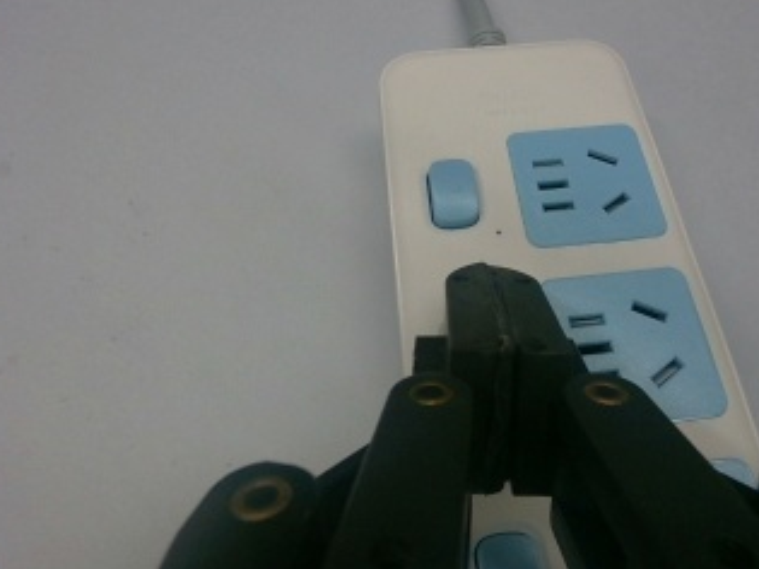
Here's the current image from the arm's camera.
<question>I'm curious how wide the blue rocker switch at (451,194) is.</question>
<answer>1.2 cm.</answer>
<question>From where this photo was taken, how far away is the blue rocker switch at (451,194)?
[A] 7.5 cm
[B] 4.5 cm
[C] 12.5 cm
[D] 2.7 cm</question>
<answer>[C] 12.5 cm</answer>
